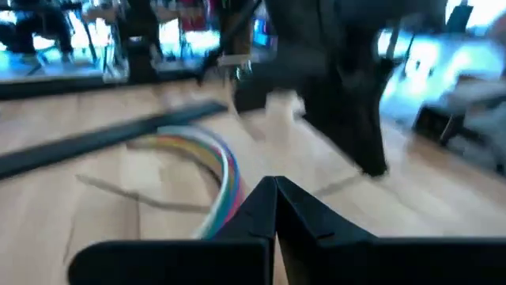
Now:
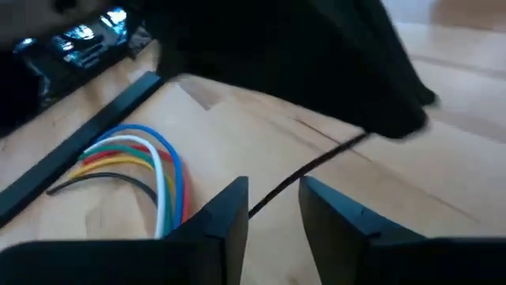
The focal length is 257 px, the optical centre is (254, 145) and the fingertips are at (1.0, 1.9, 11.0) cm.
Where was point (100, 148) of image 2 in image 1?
[172, 132]
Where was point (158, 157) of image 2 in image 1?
[226, 158]
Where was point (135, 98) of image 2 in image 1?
[200, 113]
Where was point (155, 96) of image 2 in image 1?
[214, 117]
